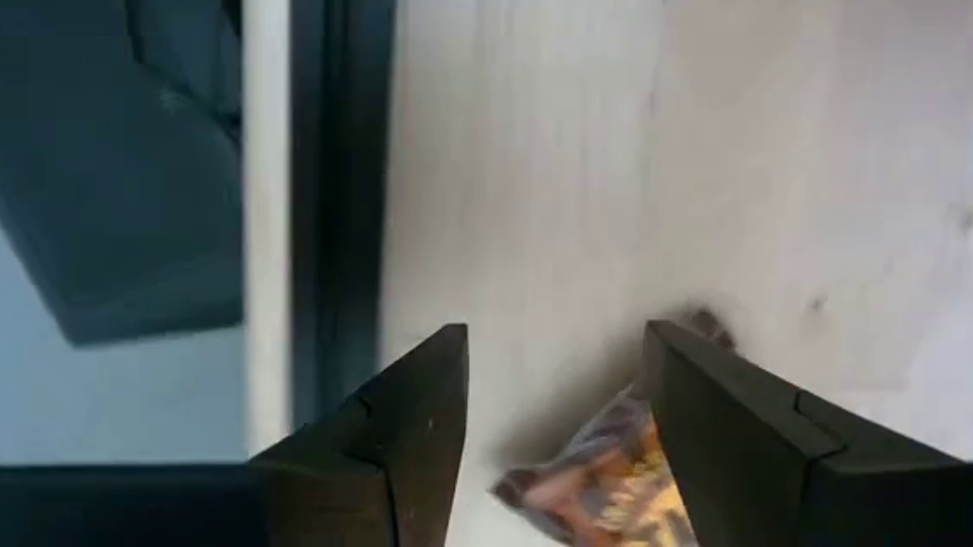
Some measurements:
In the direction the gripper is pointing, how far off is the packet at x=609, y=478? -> 22 mm
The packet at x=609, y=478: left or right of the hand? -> right
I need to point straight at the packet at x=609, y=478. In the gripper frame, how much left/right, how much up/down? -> right by 19 mm, down by 55 mm
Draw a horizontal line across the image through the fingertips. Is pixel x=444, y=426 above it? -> no
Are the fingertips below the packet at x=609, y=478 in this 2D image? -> no
